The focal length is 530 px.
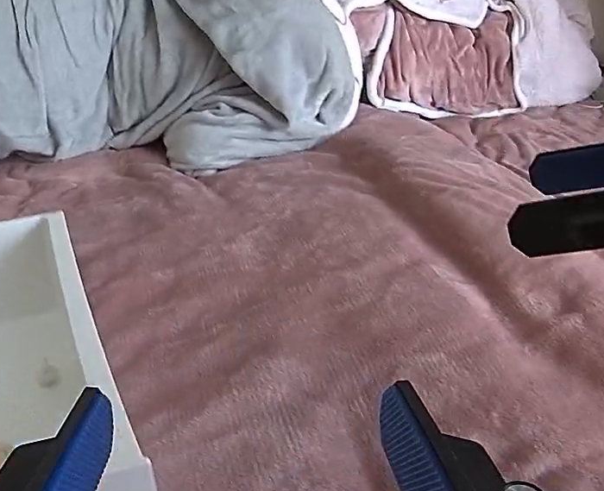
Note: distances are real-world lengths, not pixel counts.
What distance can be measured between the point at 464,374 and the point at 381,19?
682 mm

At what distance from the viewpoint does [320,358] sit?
382 mm

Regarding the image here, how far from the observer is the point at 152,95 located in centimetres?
72.7

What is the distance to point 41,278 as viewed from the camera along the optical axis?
43.3 centimetres

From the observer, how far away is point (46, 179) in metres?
0.691

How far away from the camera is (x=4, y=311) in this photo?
42.7cm

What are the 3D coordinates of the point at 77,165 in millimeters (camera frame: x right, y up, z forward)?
(-331, 122, 730)

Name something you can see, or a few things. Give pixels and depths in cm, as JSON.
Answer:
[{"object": "white box", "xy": [97, 348], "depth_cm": 27.5}]

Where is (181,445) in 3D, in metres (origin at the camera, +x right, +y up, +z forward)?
(-0.076, -0.130, 0.319)

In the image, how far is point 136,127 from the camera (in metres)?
0.763

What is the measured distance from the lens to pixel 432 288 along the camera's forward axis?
443 mm

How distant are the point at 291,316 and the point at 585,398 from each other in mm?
239

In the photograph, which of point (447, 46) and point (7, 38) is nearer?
point (7, 38)

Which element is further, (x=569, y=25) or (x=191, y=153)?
(x=569, y=25)

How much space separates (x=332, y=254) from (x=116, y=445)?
308 millimetres

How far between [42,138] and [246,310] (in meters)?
0.488

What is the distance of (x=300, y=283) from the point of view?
0.461 metres

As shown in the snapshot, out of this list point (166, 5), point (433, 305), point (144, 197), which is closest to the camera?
point (433, 305)
